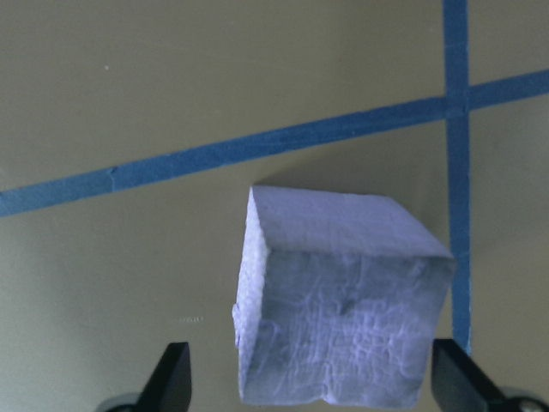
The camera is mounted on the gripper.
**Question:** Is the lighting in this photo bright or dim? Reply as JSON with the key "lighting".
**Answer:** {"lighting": "dim"}

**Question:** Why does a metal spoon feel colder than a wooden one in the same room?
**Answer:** Metal conducts heat away from your hand faster than wood does, so it feels colder even at the same temperature.

**Question:** Distance from camera: which is greater, pixel x=52, y=159 or pixel x=117, y=343?
**Answer:** pixel x=117, y=343

**Question:** How far away does pixel x=144, y=305 sit from the point where this was shot? Measure in inches.
**Answer:** approx. 7.2 inches

**Question:** Next: depth of pixel x=325, y=154 minus depth of the block at x=343, y=309. Measure in inches.
**Answer:** approx. 1.8 inches

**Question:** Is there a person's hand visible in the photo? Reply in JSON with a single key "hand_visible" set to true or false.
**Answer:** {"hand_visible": false}

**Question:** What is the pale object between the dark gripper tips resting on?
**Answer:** It is resting on a flat, plain surface marked with strips of blue tape.

**Question:** How far is pixel x=521, y=201 from me, looking through this camera? Measure in inches.
**Answer:** approx. 7.2 inches

